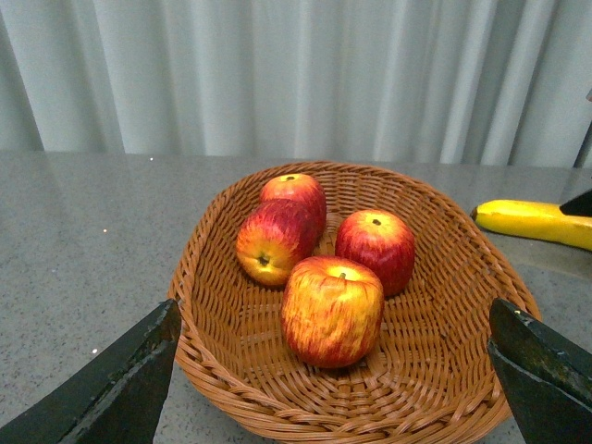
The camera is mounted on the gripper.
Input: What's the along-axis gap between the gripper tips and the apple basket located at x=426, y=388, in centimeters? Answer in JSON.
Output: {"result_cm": 7.6}
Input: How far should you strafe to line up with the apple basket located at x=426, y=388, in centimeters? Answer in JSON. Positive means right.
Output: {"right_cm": 7.6}
